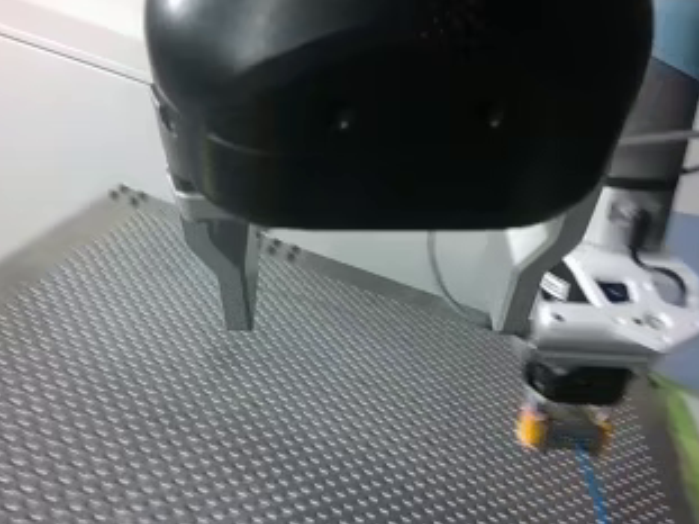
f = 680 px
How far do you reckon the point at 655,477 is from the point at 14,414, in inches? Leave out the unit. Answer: 26.0
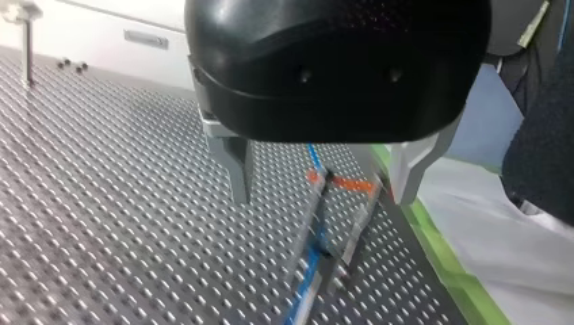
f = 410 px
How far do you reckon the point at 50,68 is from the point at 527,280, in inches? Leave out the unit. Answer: 30.2
